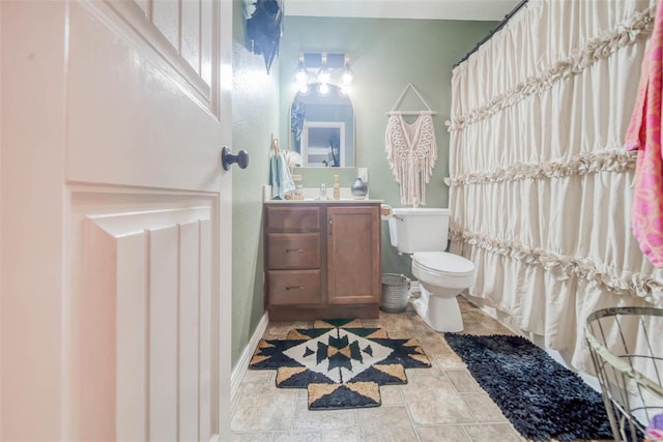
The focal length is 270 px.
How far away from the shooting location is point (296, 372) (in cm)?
129

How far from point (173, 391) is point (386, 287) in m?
1.75

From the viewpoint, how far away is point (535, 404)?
43.0 inches

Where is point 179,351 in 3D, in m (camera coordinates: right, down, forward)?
(-0.26, 0.23, 0.46)

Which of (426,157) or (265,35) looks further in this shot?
(426,157)

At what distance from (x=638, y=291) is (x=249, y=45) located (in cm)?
194

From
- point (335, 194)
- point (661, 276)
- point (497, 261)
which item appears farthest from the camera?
point (335, 194)

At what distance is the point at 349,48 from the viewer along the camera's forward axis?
2.35 meters

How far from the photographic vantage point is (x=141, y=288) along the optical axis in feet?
1.19

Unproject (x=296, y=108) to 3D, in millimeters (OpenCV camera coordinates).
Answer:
(-307, -999, 2346)

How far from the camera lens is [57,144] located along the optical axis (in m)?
0.25

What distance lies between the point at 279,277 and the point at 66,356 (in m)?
1.51

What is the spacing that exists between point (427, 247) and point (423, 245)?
0.04 metres

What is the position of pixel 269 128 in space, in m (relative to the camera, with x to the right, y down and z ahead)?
(-0.43, -0.65, 1.87)

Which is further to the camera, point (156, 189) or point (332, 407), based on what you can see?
point (332, 407)

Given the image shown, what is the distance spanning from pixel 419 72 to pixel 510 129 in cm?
111

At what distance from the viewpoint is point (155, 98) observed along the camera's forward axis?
38 cm

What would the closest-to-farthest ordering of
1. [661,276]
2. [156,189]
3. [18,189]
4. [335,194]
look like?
1. [18,189]
2. [156,189]
3. [661,276]
4. [335,194]

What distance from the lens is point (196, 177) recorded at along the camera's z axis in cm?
51

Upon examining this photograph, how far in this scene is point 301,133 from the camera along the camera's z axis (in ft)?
7.72

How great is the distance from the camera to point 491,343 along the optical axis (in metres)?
1.56

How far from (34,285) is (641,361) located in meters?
1.61

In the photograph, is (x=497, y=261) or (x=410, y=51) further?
(x=410, y=51)
